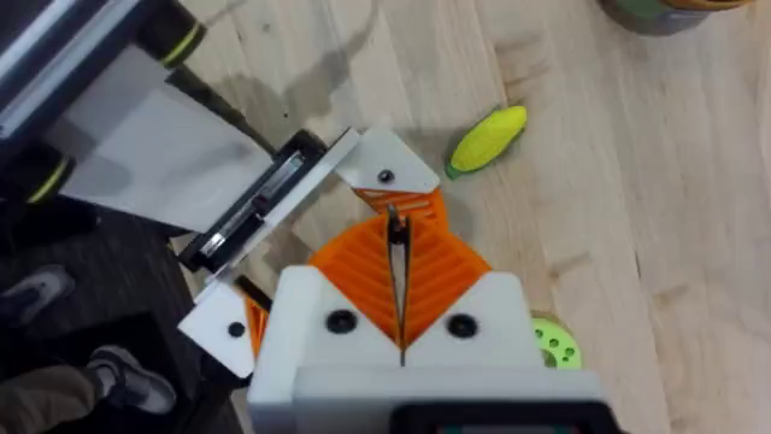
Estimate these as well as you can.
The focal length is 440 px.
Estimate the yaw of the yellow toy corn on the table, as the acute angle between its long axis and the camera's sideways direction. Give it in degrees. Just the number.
44
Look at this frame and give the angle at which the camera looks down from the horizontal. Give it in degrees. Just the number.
80
